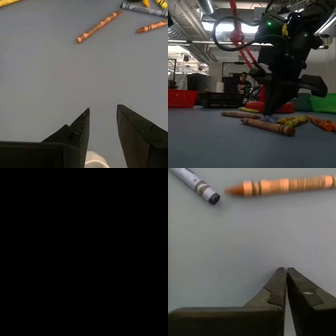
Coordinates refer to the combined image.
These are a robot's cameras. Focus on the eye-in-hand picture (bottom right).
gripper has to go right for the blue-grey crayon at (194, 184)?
No
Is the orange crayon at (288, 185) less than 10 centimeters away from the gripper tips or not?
Yes
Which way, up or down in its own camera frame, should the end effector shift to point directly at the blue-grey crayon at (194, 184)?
Up
